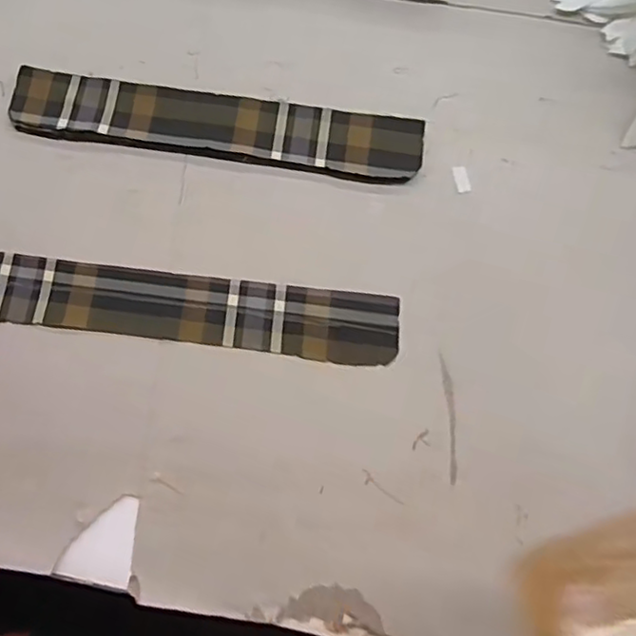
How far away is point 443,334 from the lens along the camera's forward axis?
377 millimetres

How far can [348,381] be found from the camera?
367mm

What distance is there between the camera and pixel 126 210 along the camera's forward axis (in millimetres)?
360

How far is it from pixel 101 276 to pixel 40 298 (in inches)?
1.49

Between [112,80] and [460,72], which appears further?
[460,72]

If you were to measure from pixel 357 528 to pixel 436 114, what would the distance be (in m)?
0.250

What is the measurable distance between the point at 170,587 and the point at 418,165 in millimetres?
275

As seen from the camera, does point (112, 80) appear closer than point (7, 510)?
No

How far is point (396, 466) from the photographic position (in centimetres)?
36.2

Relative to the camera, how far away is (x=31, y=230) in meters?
0.347

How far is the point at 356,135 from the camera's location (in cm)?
38.6

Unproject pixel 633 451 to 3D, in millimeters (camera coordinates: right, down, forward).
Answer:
(159, 64, 381)

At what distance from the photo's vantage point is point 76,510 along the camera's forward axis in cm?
32.9

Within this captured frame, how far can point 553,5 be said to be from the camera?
430mm

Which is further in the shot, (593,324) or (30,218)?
(593,324)

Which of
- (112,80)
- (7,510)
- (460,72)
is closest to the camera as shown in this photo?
(7,510)

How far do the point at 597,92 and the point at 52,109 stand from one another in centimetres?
35.1

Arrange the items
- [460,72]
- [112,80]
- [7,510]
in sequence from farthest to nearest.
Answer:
[460,72]
[112,80]
[7,510]

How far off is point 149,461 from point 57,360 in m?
0.076

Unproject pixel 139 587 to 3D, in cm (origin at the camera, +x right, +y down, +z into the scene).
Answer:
(-9.4, 13.5, 32.8)

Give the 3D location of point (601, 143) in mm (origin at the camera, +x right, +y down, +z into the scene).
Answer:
(171, -113, 413)

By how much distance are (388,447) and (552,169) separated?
195 mm

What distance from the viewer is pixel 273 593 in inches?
13.34
